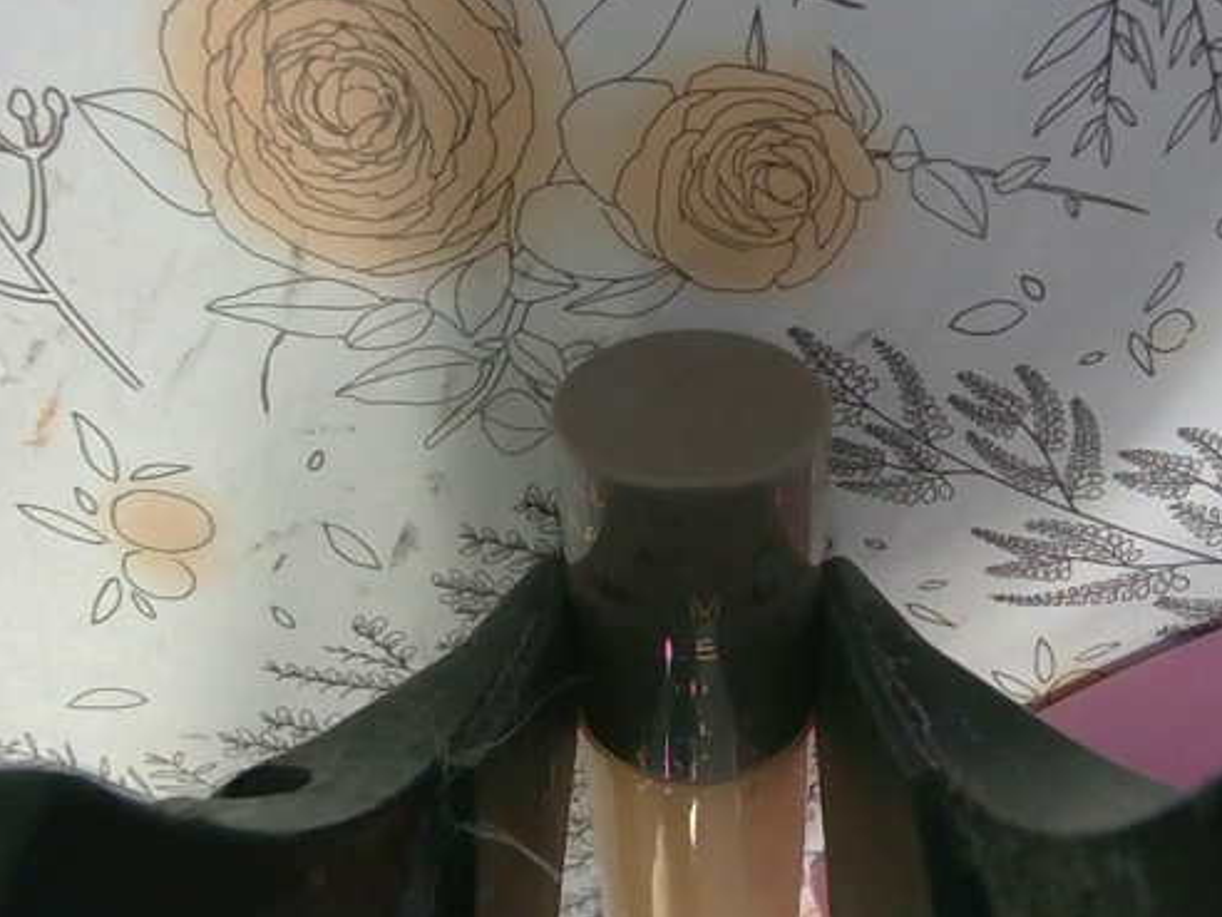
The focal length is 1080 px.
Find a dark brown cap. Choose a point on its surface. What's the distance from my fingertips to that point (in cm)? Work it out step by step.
Where the fingertips would meet: pixel (697, 572), depth ≈ 14.9 cm
Dark brown cap: pixel (696, 408), depth ≈ 11.3 cm
Ahead = object depth − fingertip depth = 11.3 − 14.9 = -3.6 cm
Right of the fingertips ≈ 0.0 cm
Down from the fingertips ≈ -2.2 cm
Total distance = √(ahead² + right² + down²) = √((-3.6)² + 0.0² + (-2.2)²) = 4.2 cm
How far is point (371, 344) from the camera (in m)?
0.126
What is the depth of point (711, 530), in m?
0.107
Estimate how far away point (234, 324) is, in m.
0.123
